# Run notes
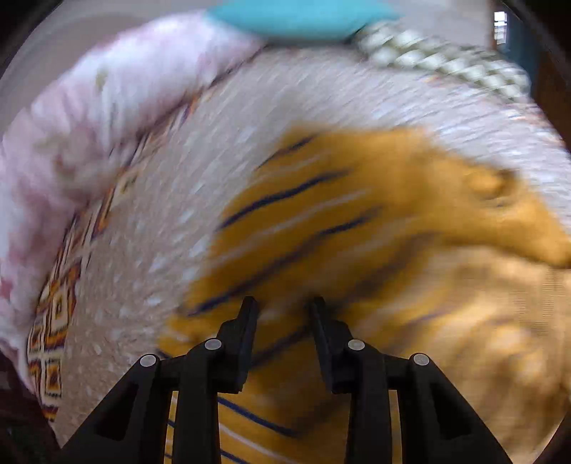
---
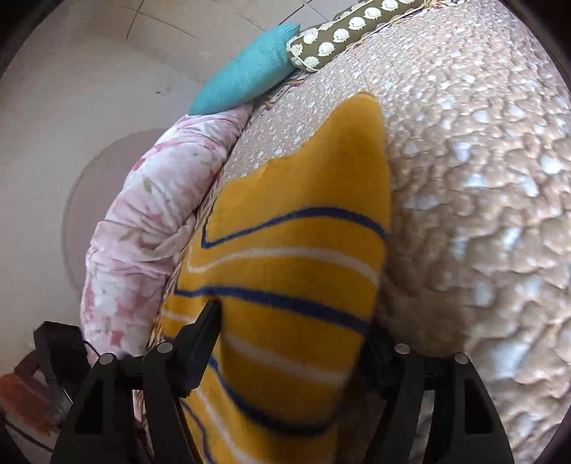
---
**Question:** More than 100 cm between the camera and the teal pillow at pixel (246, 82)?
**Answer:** Nope.

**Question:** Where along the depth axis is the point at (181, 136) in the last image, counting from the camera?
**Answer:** About 52.0 cm.

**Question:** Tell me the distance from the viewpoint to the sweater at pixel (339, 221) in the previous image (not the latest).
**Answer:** About 13.6 cm.

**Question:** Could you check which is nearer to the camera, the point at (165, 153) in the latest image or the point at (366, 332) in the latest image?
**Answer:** The point at (366, 332) in the latest image.

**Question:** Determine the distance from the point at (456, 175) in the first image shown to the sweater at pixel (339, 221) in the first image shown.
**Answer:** About 11.4 cm.

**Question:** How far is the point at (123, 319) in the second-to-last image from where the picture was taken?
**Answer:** About 14.5 cm.

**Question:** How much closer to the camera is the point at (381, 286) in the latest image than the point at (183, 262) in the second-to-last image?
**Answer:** 5.1 cm.

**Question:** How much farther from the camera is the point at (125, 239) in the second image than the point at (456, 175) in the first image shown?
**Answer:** 29.5 cm.

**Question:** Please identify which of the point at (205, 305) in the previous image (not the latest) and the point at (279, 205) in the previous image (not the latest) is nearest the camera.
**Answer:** The point at (205, 305) in the previous image (not the latest).

